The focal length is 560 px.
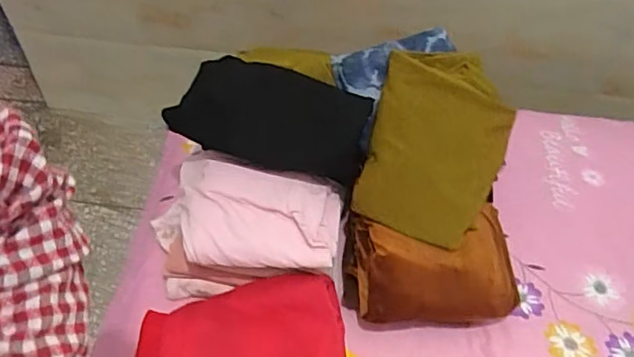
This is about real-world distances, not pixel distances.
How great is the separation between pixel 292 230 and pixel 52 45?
1076mm

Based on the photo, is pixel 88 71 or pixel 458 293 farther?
pixel 88 71

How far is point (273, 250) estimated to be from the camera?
737mm

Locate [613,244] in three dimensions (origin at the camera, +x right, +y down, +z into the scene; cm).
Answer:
(46.7, 10.4, 88.8)

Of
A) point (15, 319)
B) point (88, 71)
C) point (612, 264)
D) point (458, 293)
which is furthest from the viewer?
point (88, 71)

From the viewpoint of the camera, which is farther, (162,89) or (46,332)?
(162,89)

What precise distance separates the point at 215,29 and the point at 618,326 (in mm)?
1038

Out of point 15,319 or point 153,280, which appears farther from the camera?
point 153,280

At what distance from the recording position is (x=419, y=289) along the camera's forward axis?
2.456ft

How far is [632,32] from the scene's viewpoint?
47.65 inches

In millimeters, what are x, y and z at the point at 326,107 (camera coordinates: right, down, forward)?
(12, -95, 757)

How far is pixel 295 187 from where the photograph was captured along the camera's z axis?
2.533 ft

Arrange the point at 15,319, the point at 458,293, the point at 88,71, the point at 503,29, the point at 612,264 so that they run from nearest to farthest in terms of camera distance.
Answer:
the point at 15,319 < the point at 458,293 < the point at 612,264 < the point at 503,29 < the point at 88,71

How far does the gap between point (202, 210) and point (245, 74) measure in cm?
19.7

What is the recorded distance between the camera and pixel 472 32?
130.2cm

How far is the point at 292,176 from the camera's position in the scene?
0.779 m

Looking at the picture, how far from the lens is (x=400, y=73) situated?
74.2 cm

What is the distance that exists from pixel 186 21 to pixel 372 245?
2.730ft

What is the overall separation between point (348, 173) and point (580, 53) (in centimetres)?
79.5

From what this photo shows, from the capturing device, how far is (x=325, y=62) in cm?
79.3

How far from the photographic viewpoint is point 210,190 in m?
0.777

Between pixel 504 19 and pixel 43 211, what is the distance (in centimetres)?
115.7

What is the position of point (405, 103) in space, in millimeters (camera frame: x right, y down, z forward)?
(115, -99, 737)
